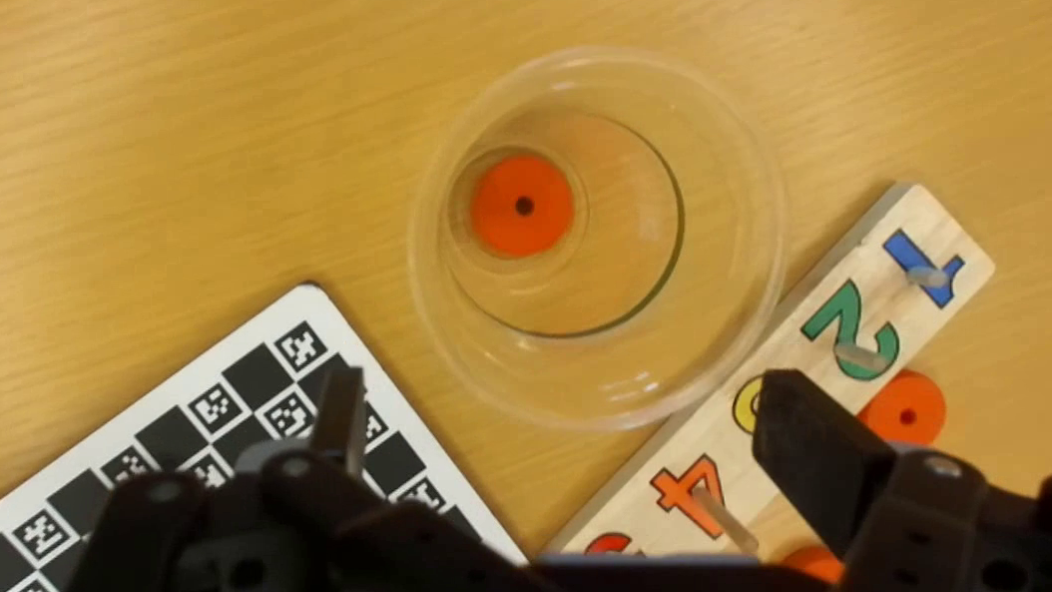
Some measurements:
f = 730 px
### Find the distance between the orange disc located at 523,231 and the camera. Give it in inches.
11 inches

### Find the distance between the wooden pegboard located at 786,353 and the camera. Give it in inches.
11 inches

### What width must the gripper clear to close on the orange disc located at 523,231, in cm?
4 centimetres

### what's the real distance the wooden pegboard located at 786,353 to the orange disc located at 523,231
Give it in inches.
5 inches

